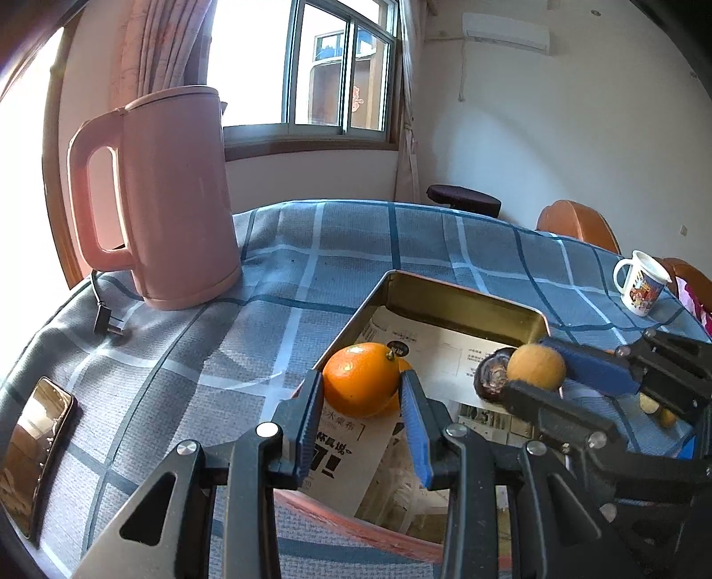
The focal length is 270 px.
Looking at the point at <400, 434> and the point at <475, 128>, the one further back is the point at <475, 128>.
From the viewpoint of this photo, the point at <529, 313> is 20.7 centimetres away.
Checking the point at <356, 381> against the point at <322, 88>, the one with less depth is the point at <356, 381>.
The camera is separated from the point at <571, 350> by 9.6 centimetres.
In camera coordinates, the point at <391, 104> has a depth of 185.0 centimetres.
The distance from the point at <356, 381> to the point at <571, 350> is 9.9 centimetres.
